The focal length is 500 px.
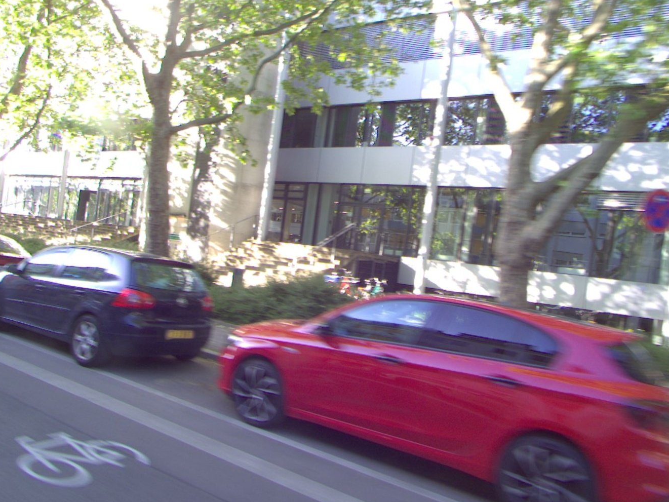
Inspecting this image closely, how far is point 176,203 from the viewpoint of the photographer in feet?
76.0

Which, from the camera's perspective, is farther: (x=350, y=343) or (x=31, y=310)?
(x=31, y=310)

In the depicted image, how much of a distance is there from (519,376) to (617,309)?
659 inches

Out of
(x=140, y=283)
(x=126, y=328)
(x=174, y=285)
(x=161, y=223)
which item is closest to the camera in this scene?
(x=126, y=328)

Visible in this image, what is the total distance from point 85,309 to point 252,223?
16.1 m

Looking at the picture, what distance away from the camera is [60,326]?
655cm

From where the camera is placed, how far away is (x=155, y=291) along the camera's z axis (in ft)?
20.3

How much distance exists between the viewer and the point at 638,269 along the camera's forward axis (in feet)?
59.2

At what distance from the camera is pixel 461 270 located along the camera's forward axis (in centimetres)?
2089

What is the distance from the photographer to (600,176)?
7.50 meters

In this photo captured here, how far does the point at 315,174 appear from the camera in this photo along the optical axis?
82.4ft

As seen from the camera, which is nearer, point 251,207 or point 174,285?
point 174,285

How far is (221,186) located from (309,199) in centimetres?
549

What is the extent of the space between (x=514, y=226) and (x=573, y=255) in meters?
20.8

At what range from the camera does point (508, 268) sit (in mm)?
8221

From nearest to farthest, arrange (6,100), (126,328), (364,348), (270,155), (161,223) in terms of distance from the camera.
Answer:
(364,348) → (126,328) → (161,223) → (6,100) → (270,155)

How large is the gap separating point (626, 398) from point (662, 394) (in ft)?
0.84

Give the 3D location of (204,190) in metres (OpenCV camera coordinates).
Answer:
(-5.78, -2.58, 22.35)

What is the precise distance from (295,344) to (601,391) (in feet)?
8.29

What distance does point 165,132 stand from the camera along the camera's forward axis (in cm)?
1234

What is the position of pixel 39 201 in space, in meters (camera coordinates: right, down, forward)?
(-22.79, -3.69, 38.56)

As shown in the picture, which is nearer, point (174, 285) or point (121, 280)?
point (121, 280)

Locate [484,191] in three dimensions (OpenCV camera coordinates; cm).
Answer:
(676, -256, 2272)
